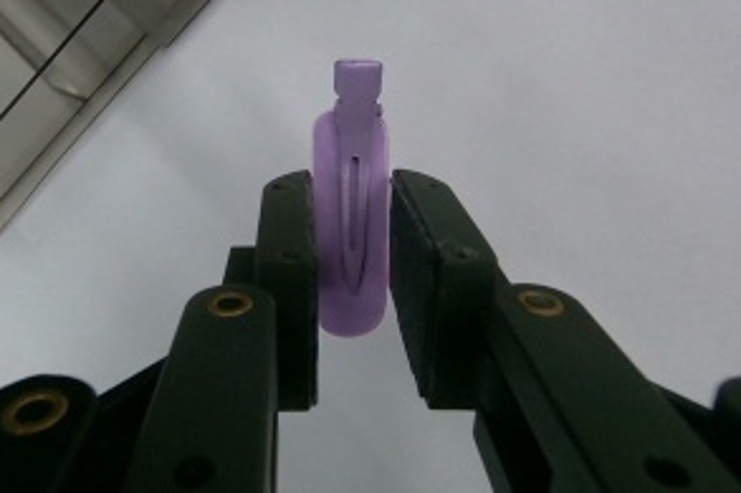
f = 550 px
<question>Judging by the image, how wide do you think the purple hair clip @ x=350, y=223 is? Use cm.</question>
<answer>1.3 centimeters</answer>
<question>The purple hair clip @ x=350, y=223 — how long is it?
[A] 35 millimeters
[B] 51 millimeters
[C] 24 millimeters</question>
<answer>[B]</answer>
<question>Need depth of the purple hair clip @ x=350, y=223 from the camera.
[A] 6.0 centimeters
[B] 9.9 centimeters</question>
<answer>[B]</answer>
